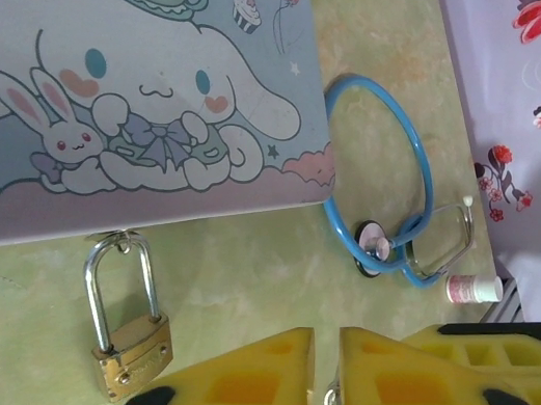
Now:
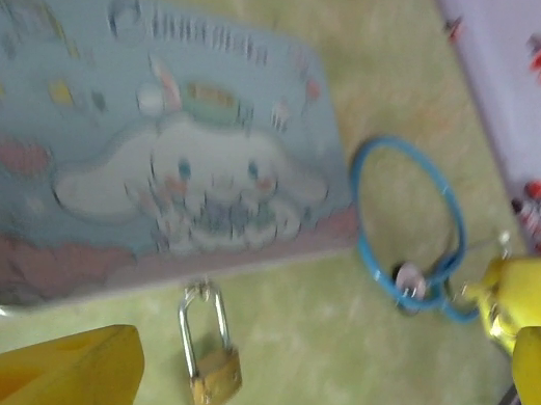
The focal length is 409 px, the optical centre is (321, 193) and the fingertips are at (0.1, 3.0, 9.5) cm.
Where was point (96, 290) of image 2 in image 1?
out of view
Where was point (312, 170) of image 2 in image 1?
[282, 97]
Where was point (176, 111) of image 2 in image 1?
out of view
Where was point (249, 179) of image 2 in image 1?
[196, 93]
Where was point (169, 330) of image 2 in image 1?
[77, 290]
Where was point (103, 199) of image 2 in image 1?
out of view
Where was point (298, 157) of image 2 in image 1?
[265, 76]
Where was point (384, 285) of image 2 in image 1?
[346, 243]
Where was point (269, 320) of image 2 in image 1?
[211, 280]
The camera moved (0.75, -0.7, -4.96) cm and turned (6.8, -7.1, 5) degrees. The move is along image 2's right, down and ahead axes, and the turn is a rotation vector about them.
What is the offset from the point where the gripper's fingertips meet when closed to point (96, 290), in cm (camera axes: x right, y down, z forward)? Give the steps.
In image 1: out of view, so can't triangulate
Depth ≈ 13.5 cm
Right of the camera = (x - centre x) × depth / focal length = (96 - 321) × 13.5 / 409 = -7.4 cm
Down from the camera = (y - centre y) × depth / focal length = (290 - 193) × 13.5 / 409 = 3.2 cm
Offset = (right, down, depth) - fingertips = (-7.4, 3.2, 13.5) - (0.1, 3.0, 9.5) = (-7.5, 0.2, 4.0) cm
Between the fingers? no
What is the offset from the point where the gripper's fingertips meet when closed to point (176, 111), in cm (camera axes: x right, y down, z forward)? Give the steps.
In image 1: out of view, so can't triangulate
Depth ≈ 17.6 cm
Right of the camera = (x - centre x) × depth / focal length = (176 - 321) × 17.6 / 409 = -6.2 cm
Down from the camera = (y - centre y) × depth / focal length = (111 - 193) × 17.6 / 409 = -3.5 cm
Offset = (right, down, depth) - fingertips = (-6.2, -3.5, 17.6) - (0.1, 3.0, 9.5) = (-6.3, -6.5, 8.1) cm
Between the fingers? no
